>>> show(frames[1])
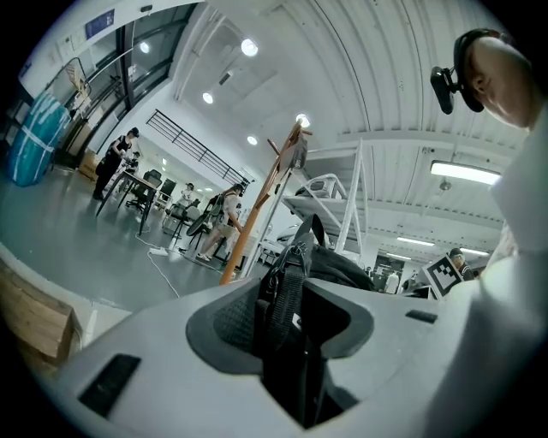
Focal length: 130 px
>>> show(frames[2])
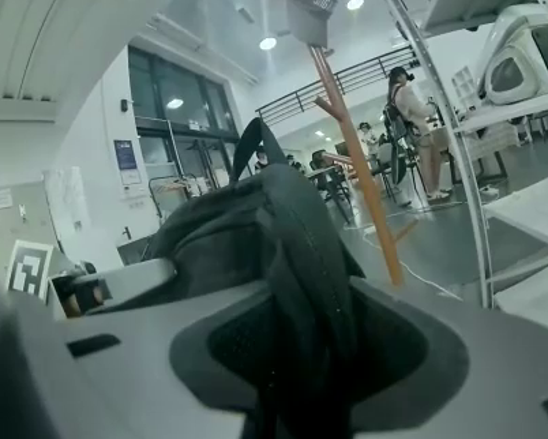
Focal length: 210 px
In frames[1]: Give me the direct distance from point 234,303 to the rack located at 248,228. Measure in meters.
0.43 metres.
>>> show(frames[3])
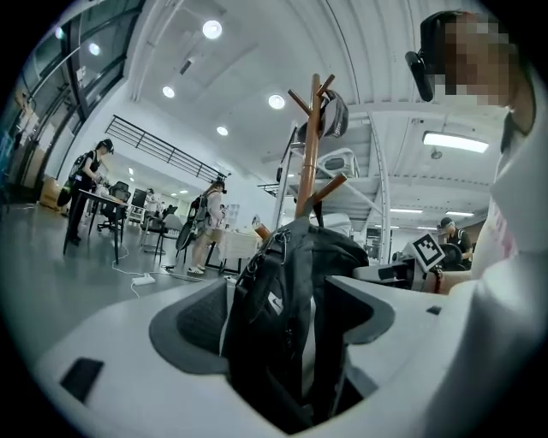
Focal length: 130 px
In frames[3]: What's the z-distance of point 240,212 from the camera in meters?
5.01 metres.
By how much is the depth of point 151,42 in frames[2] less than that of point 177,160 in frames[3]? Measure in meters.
1.12 metres.
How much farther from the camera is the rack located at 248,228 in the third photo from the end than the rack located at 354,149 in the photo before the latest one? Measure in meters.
0.07 metres.
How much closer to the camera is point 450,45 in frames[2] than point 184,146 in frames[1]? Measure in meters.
1.80 metres.
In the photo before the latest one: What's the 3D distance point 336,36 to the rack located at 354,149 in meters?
6.22 metres.
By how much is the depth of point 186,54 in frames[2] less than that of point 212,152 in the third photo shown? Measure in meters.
1.45 metres.
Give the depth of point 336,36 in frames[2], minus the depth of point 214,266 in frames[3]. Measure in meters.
2.02 metres.
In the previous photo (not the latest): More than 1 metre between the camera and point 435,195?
Yes.
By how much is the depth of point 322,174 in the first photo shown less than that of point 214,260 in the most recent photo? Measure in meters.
0.94 metres.
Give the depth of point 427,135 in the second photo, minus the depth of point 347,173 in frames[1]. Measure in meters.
0.46 metres.
